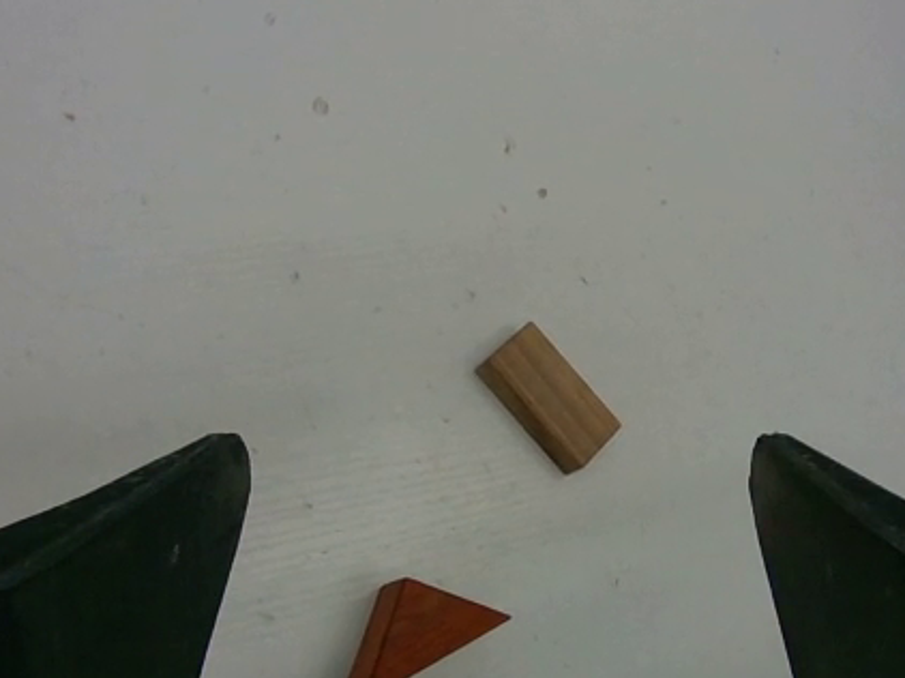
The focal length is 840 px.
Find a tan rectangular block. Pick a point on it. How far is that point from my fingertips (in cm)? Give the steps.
Where the fingertips would meet: pixel (490, 492), depth: about 14.8 cm
Tan rectangular block: pixel (550, 395), depth: about 35.1 cm
Forward = object depth - fingertip depth = 35.1 - 14.8 = 20.3 cm
Right of the fingertips: about 1.4 cm
Down from the fingertips: about -0.7 cm
Distance = sqrt(forward^2 + right^2 + down^2) = sqrt(20.3^2 + 1.4^2 + (-0.7)^2) = 20.4 cm
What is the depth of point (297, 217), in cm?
34.3
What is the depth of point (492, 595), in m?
0.324
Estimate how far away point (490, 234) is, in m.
0.382
